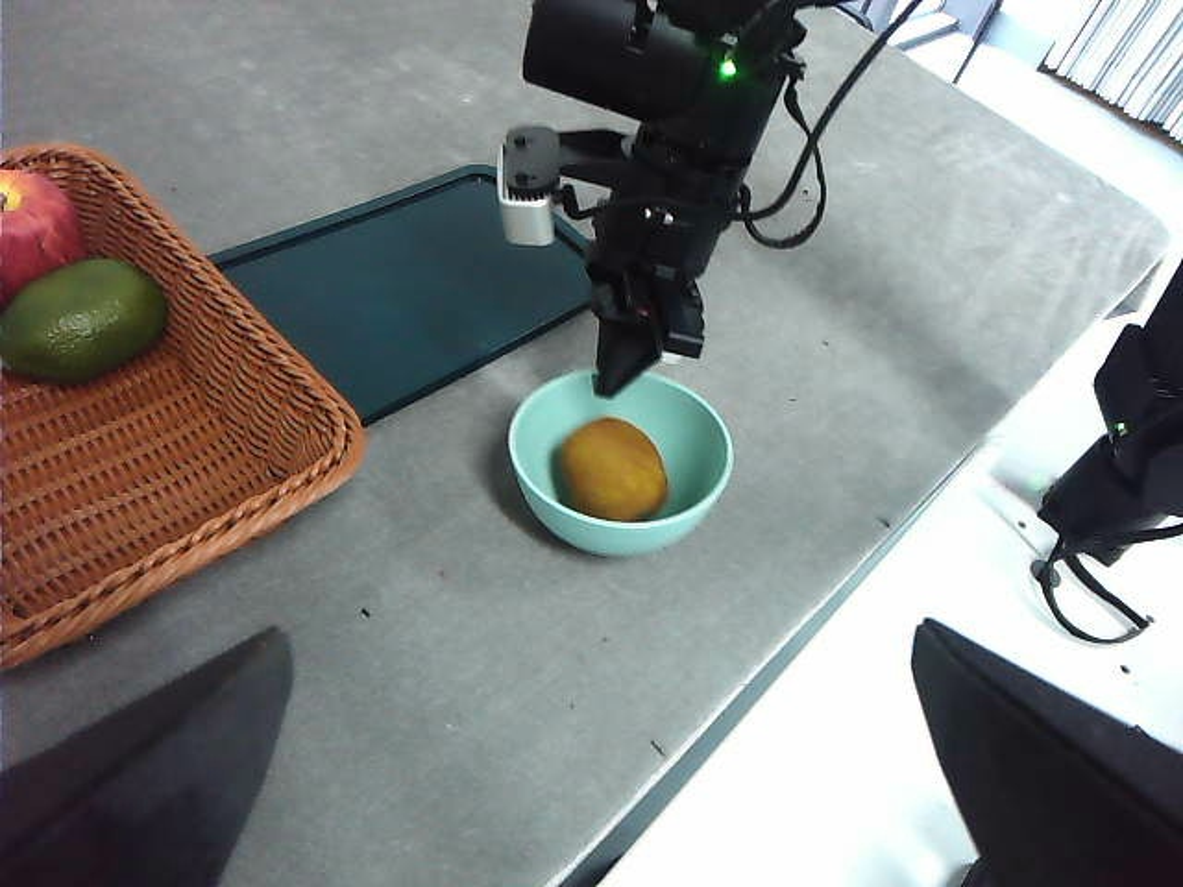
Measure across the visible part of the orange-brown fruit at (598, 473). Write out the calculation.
Actual size ~ 5.7 cm
Opposite edges: (561, 481), (661, 461)
Size in pixels = sqrt((661 - 561)**2 + (481 - 461)**2) = 102 px
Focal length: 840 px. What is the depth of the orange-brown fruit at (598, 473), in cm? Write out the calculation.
Distance from the camera = focal length * actual size / size in pixels = 840 * 5.7 / 102 = 46.9 cm
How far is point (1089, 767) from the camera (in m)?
0.083
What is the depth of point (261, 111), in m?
0.655
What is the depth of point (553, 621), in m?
0.438
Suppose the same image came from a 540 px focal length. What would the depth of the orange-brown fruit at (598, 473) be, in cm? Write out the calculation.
Distance from the camera = focal length * actual size / size in pixels = 540 * 5.7 / 102 = 30.2 cm
